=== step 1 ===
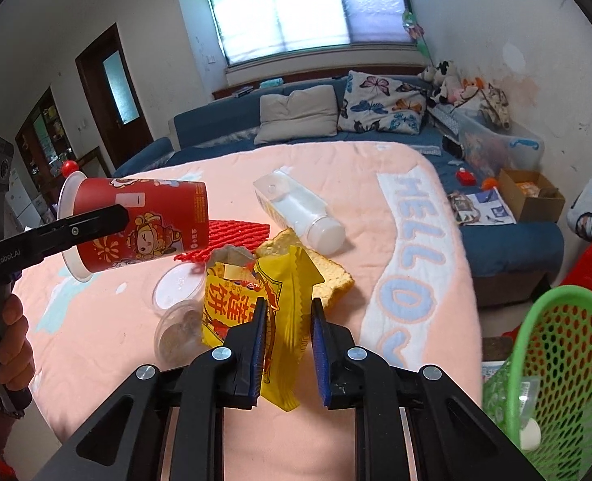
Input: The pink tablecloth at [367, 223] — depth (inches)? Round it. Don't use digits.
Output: Twelve inches.
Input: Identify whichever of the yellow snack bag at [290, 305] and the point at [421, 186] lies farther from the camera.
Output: The point at [421, 186].
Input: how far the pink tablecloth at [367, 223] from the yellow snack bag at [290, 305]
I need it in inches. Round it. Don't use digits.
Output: Nine inches.
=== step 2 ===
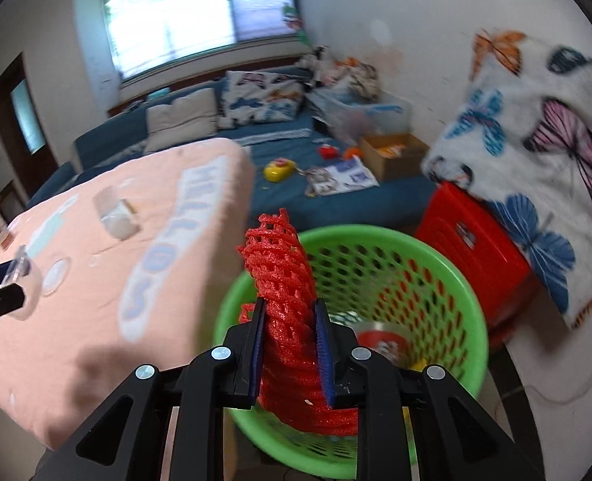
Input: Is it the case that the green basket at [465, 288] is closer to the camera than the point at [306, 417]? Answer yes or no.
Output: No.
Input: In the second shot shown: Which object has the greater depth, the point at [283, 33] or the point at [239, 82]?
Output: The point at [283, 33].
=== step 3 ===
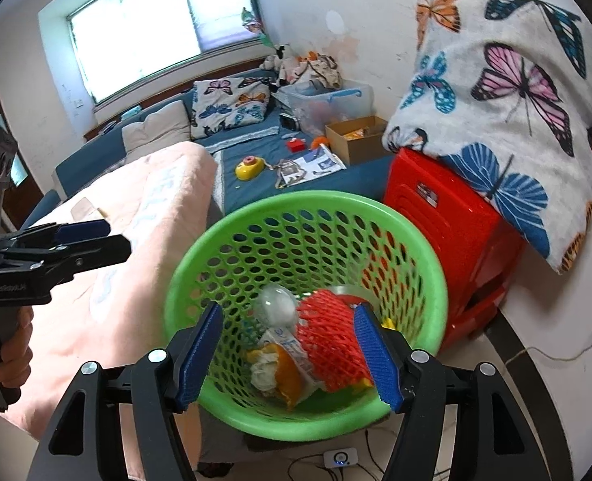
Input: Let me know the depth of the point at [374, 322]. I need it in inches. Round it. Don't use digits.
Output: Four inches.
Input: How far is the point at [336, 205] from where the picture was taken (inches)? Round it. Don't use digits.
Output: Twelve inches.
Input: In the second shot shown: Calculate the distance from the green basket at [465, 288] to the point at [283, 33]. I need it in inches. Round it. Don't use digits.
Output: One hundred eleven inches.
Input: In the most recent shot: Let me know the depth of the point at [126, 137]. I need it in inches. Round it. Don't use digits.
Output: Sixty-one inches.
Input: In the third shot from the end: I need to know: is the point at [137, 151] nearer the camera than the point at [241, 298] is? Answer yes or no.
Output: No.
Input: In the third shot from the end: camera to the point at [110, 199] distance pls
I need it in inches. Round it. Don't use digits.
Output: Five inches.
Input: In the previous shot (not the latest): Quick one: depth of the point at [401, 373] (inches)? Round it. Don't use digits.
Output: Three inches.
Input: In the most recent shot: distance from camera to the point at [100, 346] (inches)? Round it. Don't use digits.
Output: Seven inches.
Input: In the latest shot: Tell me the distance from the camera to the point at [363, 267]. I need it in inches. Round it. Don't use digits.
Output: Thirteen inches.
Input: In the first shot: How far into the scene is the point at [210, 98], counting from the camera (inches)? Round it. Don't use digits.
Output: Seventy-eight inches.
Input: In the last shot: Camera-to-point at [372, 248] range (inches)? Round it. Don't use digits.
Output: Twelve inches.
